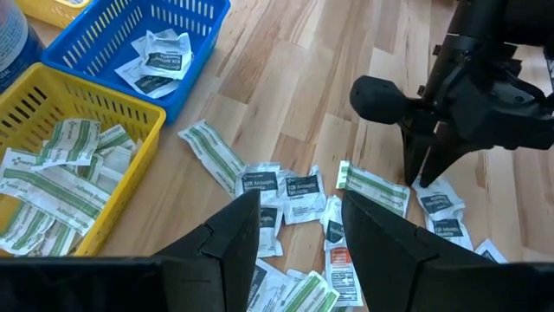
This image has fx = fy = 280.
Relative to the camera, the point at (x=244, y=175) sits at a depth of 11 in.
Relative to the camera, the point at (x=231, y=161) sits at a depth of 11 in.
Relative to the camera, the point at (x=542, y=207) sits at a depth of 14 in.
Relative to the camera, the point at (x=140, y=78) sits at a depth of 12 in.
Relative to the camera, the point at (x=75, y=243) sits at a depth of 8 in.
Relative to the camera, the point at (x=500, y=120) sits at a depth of 8 in.
